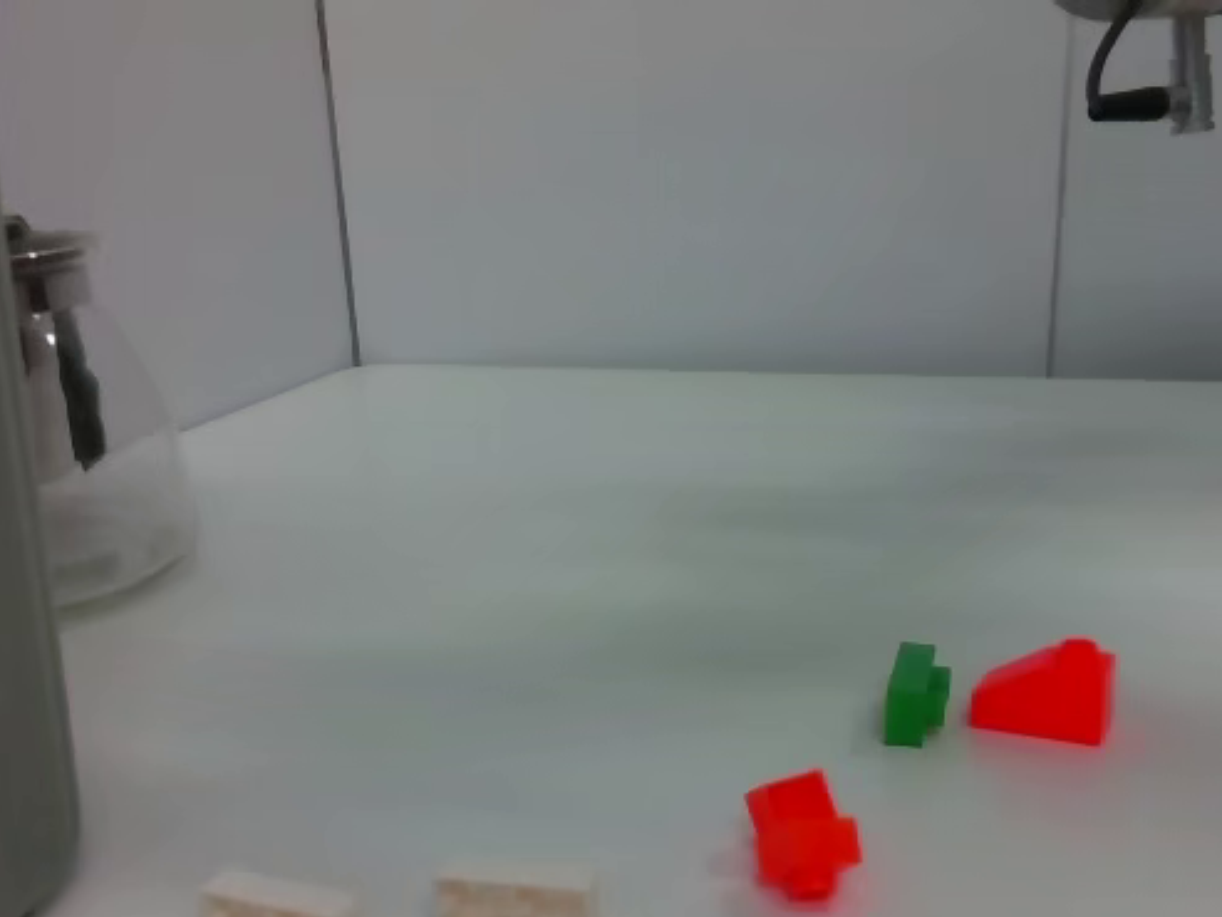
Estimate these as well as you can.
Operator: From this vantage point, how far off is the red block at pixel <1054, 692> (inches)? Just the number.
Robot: 14.7
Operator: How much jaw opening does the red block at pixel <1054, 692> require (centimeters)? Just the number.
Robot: 2.2
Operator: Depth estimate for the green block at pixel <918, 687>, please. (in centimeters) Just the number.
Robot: 37.0
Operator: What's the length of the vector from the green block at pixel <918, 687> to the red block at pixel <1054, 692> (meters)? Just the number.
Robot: 0.034
